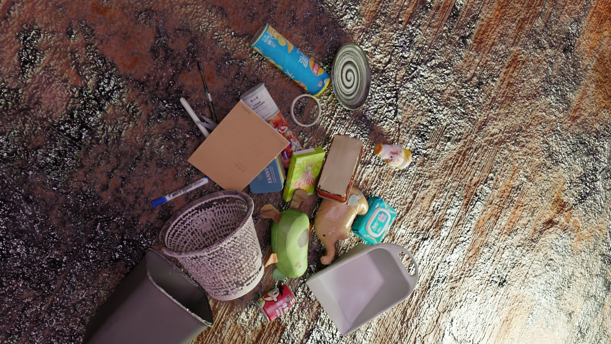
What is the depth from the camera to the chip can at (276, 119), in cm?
110.3
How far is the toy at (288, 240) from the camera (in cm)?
113.7
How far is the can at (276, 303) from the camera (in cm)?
117.0
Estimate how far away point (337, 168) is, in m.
1.111
